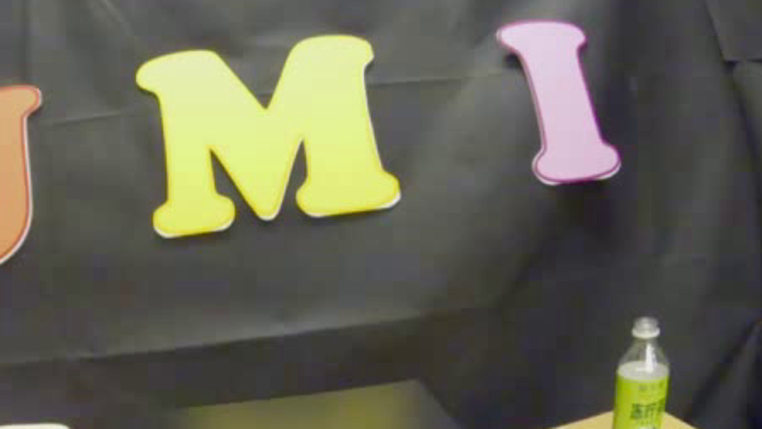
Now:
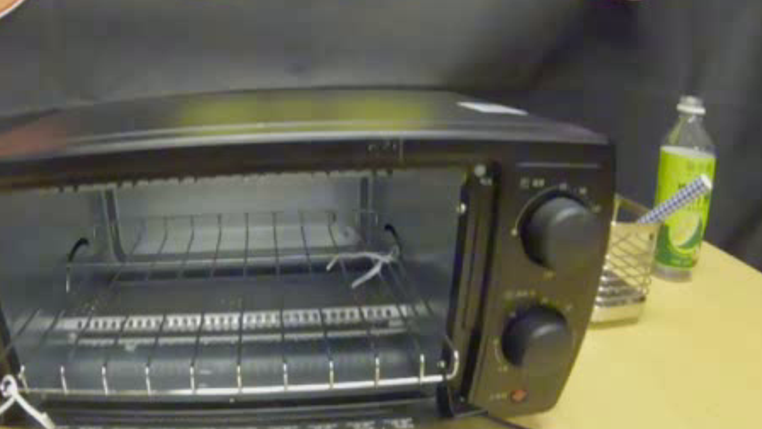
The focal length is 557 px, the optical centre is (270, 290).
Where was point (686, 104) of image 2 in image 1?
[640, 329]
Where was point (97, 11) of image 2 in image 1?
[90, 258]
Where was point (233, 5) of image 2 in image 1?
[217, 251]
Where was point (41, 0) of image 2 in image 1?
[35, 248]
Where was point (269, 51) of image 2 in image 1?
[255, 300]
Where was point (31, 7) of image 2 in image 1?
[26, 255]
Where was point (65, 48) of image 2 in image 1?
[65, 298]
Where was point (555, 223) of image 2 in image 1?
out of view
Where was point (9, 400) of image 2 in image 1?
out of view
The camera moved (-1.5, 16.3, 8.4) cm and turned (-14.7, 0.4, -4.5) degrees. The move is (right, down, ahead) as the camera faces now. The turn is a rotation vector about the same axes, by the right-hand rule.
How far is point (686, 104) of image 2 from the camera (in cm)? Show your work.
In image 1: (640, 329)
Lens distortion: too large to triangulate
Depth by eye ≈ 40.5 cm
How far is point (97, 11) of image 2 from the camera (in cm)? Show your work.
In image 1: (90, 258)
Lens distortion: too large to triangulate
Depth by eye ≈ 60.8 cm
